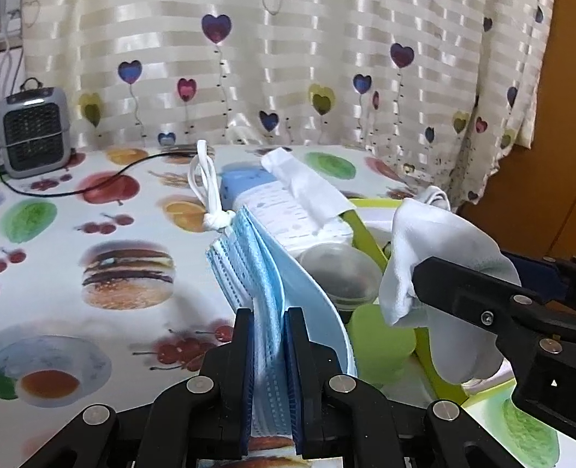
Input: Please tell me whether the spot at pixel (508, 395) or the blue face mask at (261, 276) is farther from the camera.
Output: The spot at pixel (508, 395).
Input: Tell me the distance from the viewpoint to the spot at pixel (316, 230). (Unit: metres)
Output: 0.292 metres or so.
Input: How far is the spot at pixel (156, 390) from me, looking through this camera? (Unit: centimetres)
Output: Close to 21.3 centimetres.
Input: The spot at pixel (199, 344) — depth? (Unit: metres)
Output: I'd estimate 0.255 metres.
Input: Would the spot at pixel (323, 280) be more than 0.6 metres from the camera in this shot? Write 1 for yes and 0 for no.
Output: 0
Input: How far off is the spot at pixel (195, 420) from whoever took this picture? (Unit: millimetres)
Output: Around 69 millimetres.
